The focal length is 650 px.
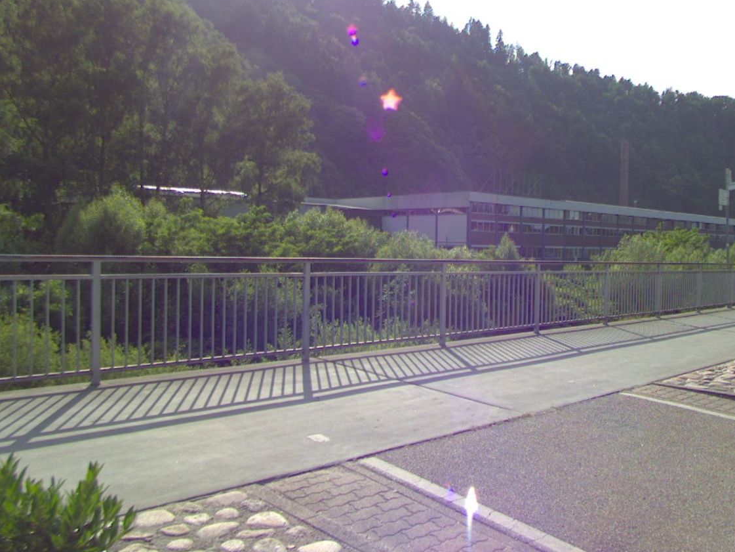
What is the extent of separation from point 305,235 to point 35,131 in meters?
31.4

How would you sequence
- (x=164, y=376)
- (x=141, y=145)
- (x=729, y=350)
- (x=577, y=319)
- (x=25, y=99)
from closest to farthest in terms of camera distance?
(x=729, y=350) → (x=577, y=319) → (x=164, y=376) → (x=25, y=99) → (x=141, y=145)

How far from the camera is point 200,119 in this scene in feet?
238

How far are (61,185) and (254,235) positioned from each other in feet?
93.2

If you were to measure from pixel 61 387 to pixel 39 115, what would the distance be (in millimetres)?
46917

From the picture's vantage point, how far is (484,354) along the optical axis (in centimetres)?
850

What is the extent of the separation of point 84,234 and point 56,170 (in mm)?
25345

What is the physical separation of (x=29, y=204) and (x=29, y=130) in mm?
7639

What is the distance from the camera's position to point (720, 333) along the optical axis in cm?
1151

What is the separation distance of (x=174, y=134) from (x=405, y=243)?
35463 millimetres

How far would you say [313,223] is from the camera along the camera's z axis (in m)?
46.7

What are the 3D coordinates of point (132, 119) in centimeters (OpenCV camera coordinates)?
(-2557, -1641, 7190)

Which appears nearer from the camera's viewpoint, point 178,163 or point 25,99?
point 25,99

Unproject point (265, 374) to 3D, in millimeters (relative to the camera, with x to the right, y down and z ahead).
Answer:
(-4256, 3927, 27571)

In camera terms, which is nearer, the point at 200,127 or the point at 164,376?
the point at 164,376

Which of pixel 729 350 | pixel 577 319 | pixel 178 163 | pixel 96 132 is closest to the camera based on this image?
pixel 729 350

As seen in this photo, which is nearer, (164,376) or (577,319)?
(577,319)

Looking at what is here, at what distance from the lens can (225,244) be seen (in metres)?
37.6

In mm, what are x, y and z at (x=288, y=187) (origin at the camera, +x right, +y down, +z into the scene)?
(-9326, -10118, 77253)

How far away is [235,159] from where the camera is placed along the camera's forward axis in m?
71.3

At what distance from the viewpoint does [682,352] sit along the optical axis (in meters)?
9.24

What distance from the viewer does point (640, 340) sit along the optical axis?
10.4 metres

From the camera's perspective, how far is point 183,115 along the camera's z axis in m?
67.6
